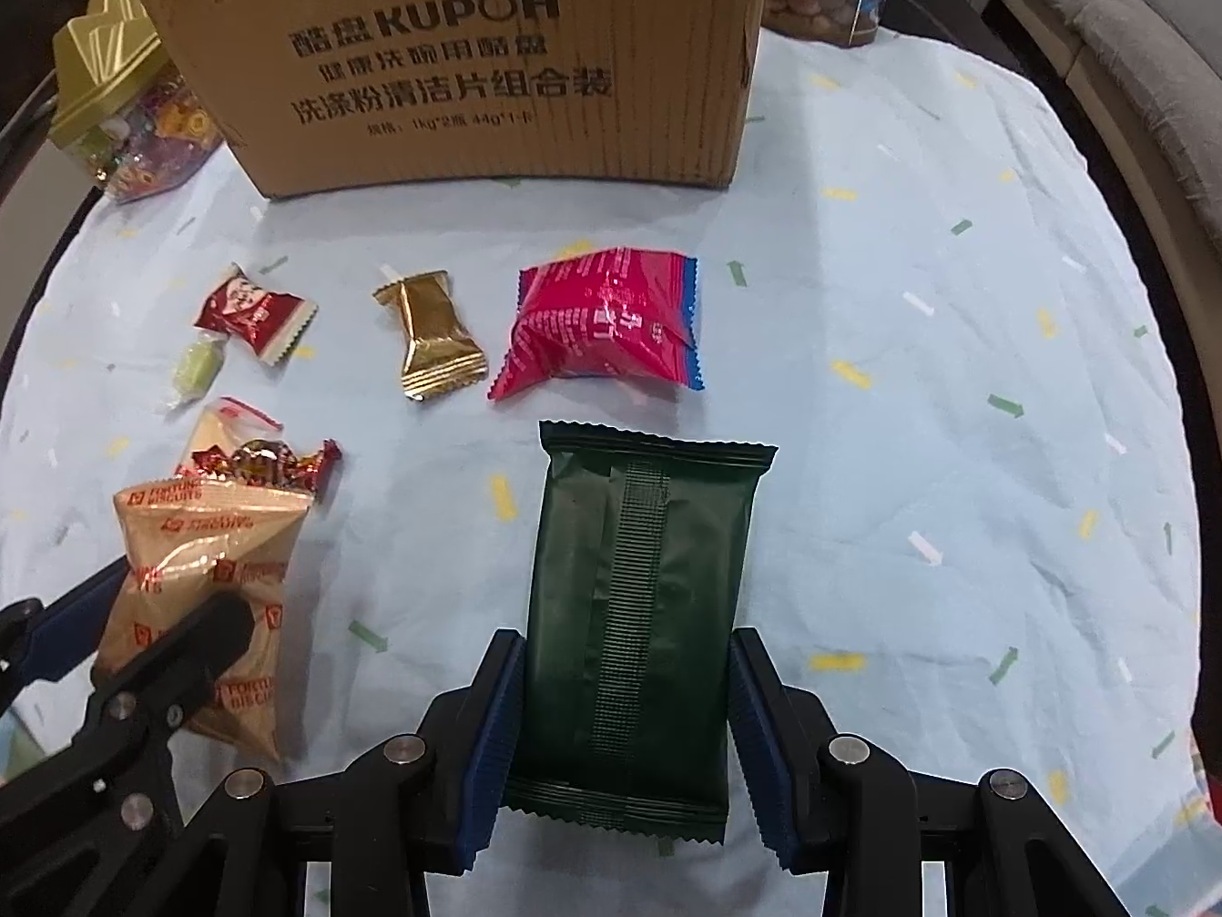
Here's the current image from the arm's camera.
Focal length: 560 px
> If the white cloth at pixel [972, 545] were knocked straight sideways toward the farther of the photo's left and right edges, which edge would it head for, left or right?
Left
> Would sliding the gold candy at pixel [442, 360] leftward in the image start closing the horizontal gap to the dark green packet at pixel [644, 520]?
No
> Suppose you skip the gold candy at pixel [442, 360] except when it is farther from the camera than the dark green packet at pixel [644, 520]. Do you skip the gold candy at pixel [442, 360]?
No
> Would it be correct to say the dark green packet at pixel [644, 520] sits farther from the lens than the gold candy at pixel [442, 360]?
No
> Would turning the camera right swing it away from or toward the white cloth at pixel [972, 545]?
Toward
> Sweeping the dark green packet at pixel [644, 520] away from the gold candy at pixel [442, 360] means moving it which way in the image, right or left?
Right
